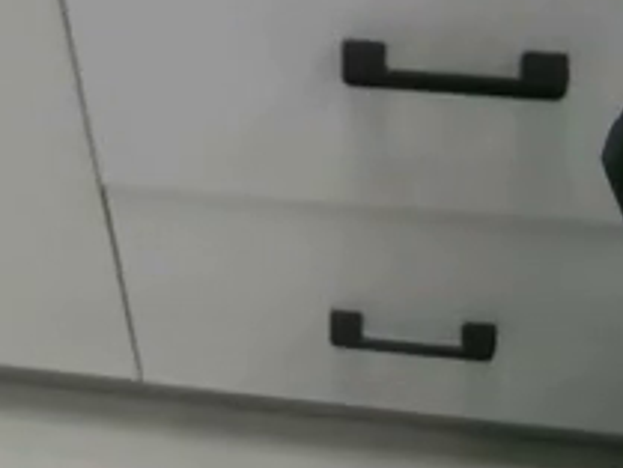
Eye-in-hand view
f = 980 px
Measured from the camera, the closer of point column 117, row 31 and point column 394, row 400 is point column 117, row 31.
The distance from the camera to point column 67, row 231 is 59.5 cm.
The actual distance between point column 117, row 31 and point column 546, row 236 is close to 26.4 cm.
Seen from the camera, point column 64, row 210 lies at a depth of 58.1 cm.
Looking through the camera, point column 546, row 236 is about 57.2 cm away.
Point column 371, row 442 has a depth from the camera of 80.0 cm.
